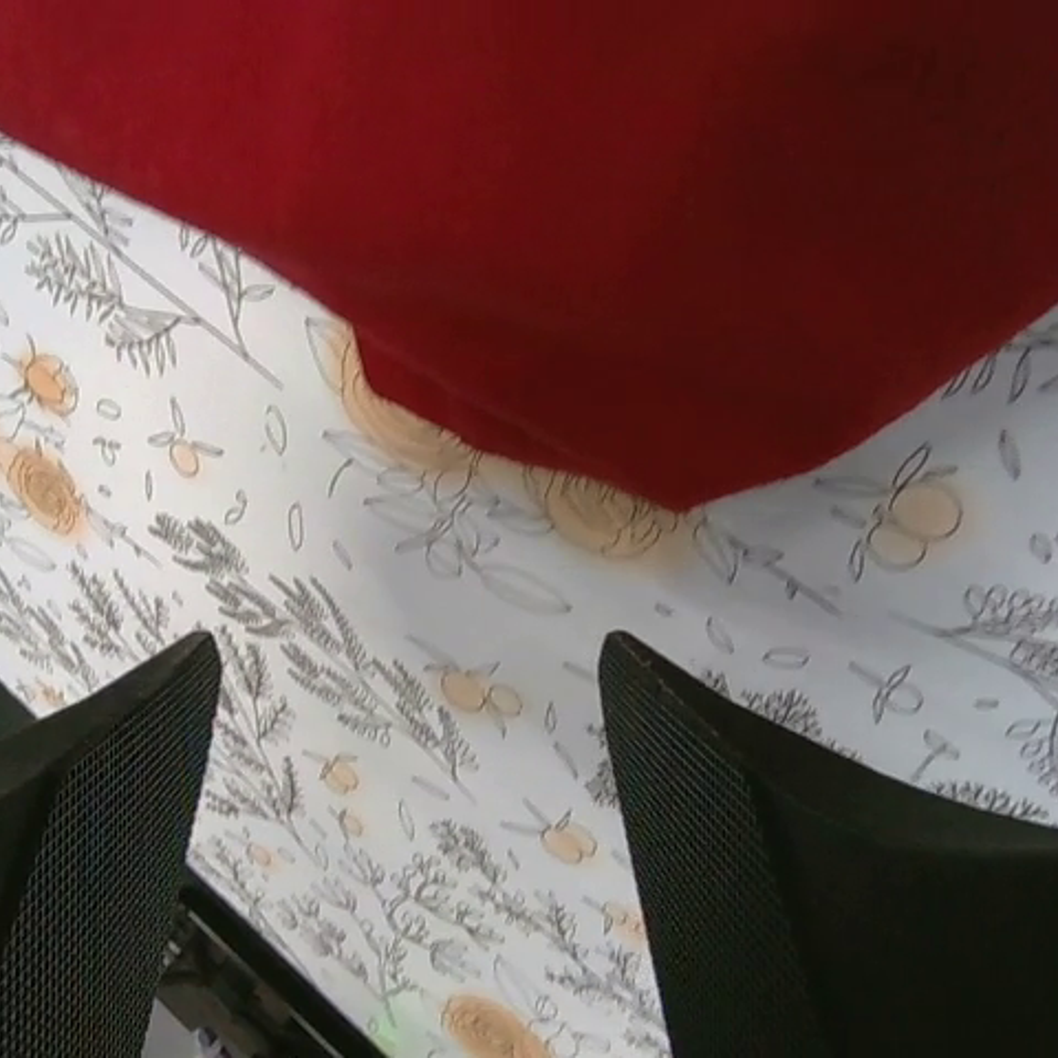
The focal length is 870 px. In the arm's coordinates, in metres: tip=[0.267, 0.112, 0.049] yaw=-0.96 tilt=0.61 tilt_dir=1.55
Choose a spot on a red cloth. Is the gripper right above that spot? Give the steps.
Red cloth: pixel (662, 247)
Going straight down, the gripper lands at: (503, 547)
Offset right in the image ~ 0.031 m
Offset up in the image ~ 0.069 m
Image right, in the arm's axes = (cos(yaw), sin(yaw)) = (cos(-0.96), sin(-0.96)) = (0.574, -0.819)
Image up, in the arm's axes = (-sin(yaw), cos(yaw)) = (0.819, 0.574)
Move = offset right * image right + offset up * image up = 0.031 * (0.574, -0.819) + 0.069 * (0.819, 0.574) = (0.074, 0.014) m
New position = tip + move = (0.267, 0.112) + (0.074, 0.014) = (0.341, 0.126) m
Distance to move = sqrt(0.074**2 + 0.014**2) = 0.075 m
Lined up (within 0.02 m)? 0.075 >= 0.02, so no
